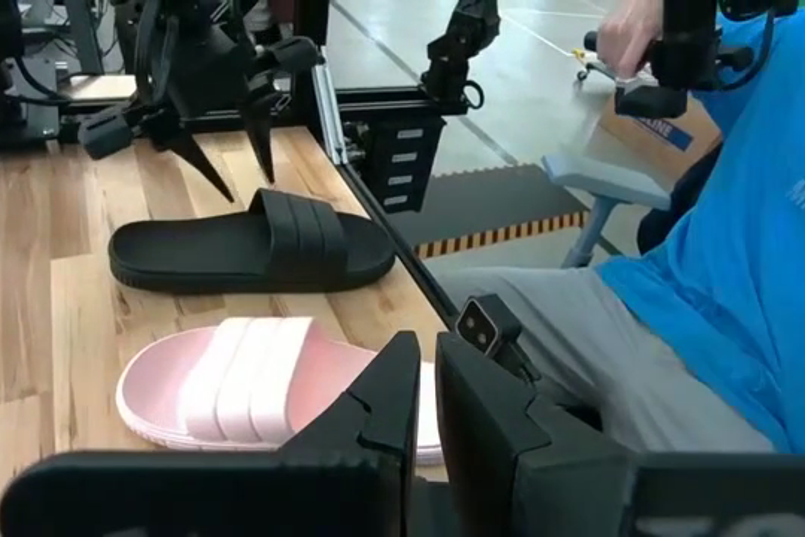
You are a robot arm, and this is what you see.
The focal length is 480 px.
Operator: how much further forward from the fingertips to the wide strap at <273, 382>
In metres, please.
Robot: 0.170 metres more.
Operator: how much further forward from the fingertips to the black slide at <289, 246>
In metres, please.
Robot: 0.305 metres more.
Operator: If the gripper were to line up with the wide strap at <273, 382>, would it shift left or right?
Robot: Left, I think.
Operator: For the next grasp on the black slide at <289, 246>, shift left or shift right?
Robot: The answer is left.
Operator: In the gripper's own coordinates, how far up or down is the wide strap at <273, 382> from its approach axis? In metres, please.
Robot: The gripper's vertical error to the wide strap at <273, 382>, expressed in its own frame, is 0.116 metres down.
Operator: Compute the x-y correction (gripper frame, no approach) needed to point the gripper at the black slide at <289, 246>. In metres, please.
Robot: It's 0.099 metres to the left and 0.067 metres down.
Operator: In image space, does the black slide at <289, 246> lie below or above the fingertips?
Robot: In the 2D image, the black slide at <289, 246> is above the fingertips.
